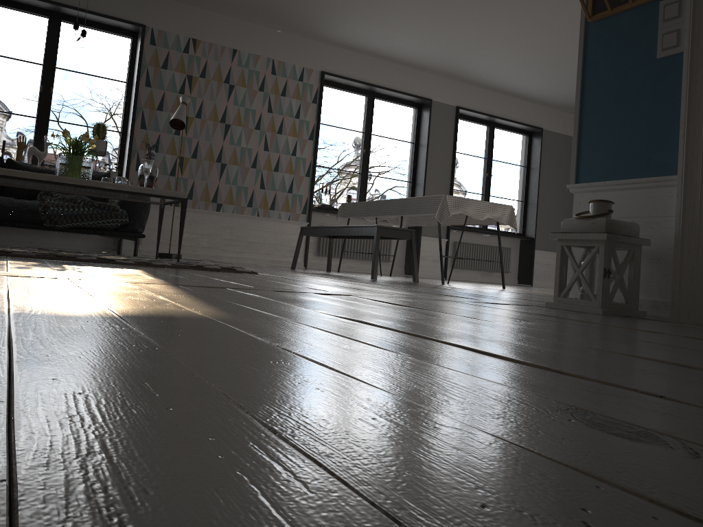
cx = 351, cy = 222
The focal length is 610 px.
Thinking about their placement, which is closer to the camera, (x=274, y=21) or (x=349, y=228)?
(x=349, y=228)

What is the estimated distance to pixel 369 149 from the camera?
8661 mm

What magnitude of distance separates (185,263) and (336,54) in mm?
5107

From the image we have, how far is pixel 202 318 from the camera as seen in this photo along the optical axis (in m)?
1.04

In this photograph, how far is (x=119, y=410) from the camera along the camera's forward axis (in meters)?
0.43

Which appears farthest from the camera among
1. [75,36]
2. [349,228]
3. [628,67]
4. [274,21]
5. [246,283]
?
[274,21]

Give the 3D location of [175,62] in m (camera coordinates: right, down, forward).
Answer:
(-2.07, -1.88, 7.14)

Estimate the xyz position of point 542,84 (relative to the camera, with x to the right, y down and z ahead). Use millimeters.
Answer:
(2827, -2038, 9014)

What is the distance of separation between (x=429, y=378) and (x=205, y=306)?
0.75 metres

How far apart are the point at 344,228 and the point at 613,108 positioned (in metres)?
3.10

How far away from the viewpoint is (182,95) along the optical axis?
717cm

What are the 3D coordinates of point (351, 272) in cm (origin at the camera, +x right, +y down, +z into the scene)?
(0, 63, 756)

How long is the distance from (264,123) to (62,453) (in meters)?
7.53

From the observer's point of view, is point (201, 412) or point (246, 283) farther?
point (246, 283)

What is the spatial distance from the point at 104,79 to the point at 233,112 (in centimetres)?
3195

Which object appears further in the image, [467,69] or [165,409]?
[467,69]

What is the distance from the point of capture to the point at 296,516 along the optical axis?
28 centimetres

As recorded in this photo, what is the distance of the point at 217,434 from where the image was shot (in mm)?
396

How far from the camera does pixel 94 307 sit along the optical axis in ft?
3.54

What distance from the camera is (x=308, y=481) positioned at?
326mm

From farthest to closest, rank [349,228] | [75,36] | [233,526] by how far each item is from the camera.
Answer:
[349,228], [75,36], [233,526]

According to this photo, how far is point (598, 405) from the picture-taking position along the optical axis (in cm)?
59

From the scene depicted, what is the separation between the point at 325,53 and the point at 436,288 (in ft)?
16.3
